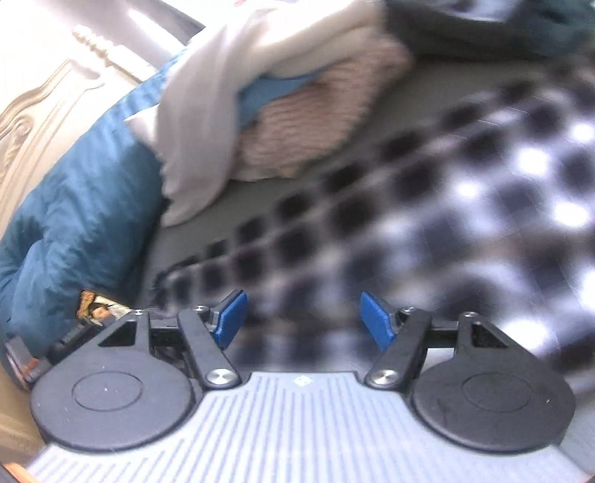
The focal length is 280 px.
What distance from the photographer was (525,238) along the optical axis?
0.116 metres

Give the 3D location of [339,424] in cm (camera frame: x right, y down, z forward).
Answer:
(0.7, 3.5, 4.5)

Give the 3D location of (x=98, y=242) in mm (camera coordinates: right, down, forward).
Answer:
(-415, -6, 446)

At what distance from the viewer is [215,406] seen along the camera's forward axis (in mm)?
49

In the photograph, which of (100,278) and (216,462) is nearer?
(216,462)

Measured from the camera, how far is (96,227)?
44.5 centimetres

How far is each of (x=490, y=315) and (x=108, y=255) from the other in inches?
23.73

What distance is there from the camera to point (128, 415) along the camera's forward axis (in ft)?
0.130

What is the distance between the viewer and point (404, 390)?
0.186ft

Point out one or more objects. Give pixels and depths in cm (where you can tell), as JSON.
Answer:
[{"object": "shirt", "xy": [446, 207], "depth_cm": 15.6}, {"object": "ribbed pinkish-beige knit", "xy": [312, 123]}]

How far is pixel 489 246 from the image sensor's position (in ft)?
0.424

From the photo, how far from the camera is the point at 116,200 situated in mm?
470

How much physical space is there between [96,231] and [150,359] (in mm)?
544

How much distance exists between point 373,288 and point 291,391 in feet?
0.402

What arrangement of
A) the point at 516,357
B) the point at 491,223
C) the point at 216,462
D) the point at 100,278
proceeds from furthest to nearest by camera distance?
the point at 100,278 → the point at 491,223 → the point at 516,357 → the point at 216,462

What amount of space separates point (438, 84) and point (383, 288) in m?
0.187

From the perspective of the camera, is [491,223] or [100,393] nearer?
[100,393]

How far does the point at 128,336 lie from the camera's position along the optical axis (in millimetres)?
77
